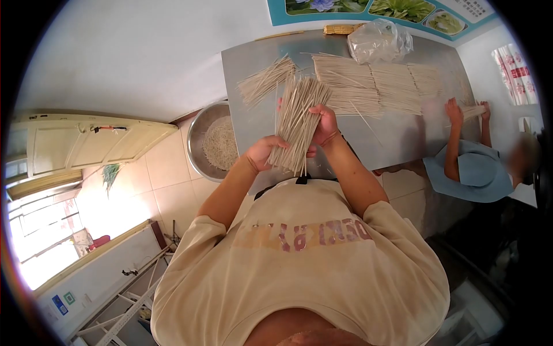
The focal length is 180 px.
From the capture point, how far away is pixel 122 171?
163.3cm

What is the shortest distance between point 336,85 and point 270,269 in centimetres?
68.5

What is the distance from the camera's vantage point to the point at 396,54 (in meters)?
0.55

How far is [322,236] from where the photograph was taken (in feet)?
0.89

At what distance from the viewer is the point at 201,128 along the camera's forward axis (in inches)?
61.13

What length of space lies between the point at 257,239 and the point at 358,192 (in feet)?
0.87

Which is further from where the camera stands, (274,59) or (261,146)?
(274,59)

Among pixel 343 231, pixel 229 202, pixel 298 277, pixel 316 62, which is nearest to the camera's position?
pixel 298 277

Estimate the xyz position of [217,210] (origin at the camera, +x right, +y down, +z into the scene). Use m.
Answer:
(-0.146, 0.089, 0.410)

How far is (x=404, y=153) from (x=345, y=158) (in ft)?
2.57

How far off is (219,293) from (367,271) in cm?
20.1

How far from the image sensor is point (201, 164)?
152.2 centimetres

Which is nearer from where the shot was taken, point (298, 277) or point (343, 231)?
point (298, 277)

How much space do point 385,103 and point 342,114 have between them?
220 millimetres

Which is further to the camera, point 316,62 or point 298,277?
point 316,62

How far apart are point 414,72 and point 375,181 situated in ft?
2.36

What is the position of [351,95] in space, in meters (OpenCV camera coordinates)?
(0.304, -0.325, 0.631)

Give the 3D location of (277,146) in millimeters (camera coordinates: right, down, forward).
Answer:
(0, -70, 442)

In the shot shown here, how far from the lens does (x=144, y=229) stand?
1.47 meters

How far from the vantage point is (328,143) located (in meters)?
0.45

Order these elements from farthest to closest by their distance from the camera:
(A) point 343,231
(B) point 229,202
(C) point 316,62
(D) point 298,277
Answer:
(C) point 316,62 → (B) point 229,202 → (A) point 343,231 → (D) point 298,277

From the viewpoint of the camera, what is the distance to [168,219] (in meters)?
1.67

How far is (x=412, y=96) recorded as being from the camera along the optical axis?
1.973 feet
